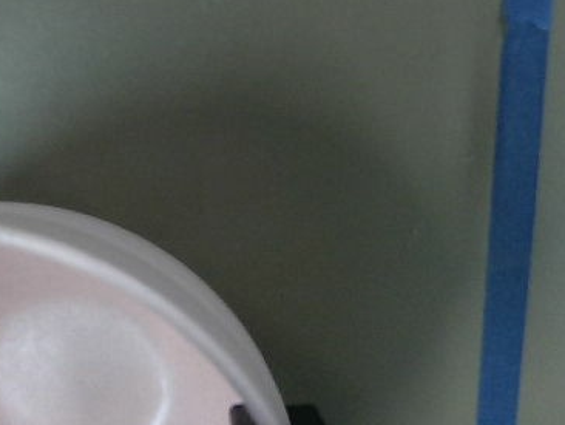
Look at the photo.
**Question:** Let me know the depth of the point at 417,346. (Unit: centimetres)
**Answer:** 17.5 centimetres

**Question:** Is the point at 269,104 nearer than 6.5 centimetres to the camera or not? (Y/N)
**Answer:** N

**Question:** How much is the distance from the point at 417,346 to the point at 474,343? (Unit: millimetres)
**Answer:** 14 millimetres

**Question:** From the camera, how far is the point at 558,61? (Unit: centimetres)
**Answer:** 15.5 centimetres

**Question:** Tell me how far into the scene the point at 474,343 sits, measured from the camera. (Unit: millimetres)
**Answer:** 176 millimetres

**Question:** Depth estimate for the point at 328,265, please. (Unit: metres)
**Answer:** 0.168 metres

